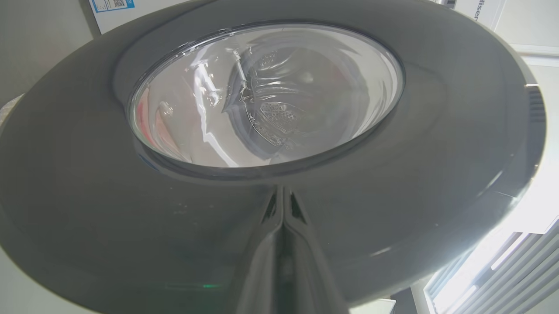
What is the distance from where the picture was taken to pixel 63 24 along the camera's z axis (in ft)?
1.274
